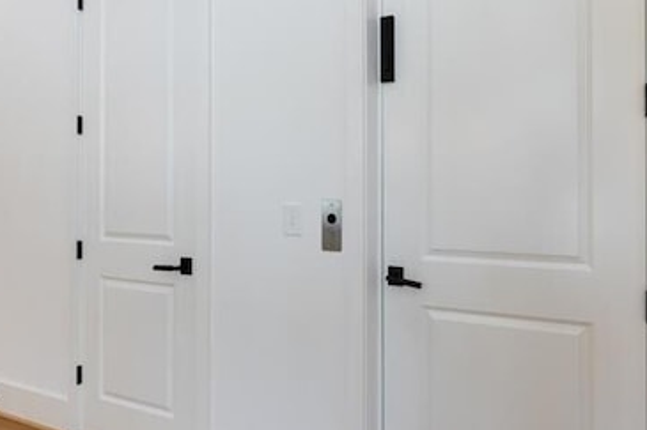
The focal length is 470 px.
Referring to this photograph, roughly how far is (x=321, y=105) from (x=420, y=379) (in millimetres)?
1083

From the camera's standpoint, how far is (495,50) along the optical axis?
1.51 metres

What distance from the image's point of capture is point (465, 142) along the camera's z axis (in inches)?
62.7

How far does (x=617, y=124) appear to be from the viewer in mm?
1329

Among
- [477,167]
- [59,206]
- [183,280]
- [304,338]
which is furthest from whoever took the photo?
[59,206]

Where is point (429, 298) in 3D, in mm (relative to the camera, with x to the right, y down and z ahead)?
(399, 302, 1702)

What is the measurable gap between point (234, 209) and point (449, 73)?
1.02 metres

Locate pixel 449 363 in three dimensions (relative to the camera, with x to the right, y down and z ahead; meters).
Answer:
(0.46, 0.53, 1.67)

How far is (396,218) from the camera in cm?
175

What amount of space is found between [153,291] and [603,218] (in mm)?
1908

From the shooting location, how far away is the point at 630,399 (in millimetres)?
1362

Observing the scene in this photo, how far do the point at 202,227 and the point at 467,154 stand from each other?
1142 mm

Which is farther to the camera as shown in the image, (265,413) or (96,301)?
(96,301)

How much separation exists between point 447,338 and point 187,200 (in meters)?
1.25

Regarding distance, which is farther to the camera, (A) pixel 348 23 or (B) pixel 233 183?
(B) pixel 233 183

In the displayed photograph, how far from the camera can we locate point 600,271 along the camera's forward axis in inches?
54.4

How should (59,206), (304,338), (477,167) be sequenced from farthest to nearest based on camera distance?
(59,206) → (304,338) → (477,167)

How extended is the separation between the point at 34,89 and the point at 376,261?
6.77ft

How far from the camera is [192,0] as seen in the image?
2.09 m

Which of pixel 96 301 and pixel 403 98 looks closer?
pixel 403 98

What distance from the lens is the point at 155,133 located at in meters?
2.26

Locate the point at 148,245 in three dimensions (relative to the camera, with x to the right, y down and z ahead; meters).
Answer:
(-0.77, 0.13, 2.31)

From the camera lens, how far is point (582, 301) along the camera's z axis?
142cm
